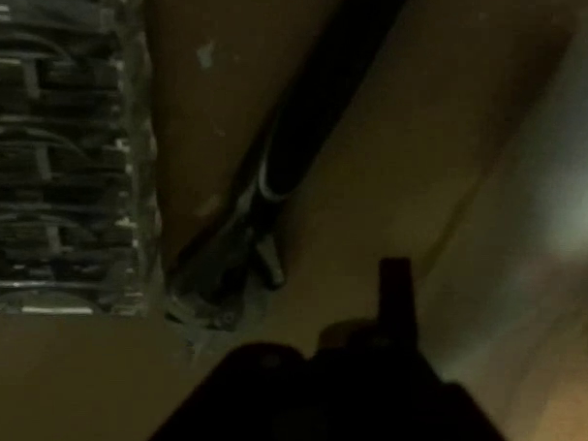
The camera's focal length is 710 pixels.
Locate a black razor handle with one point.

(342, 52)

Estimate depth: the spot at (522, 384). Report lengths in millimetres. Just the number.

183

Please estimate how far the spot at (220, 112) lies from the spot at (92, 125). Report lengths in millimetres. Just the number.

28

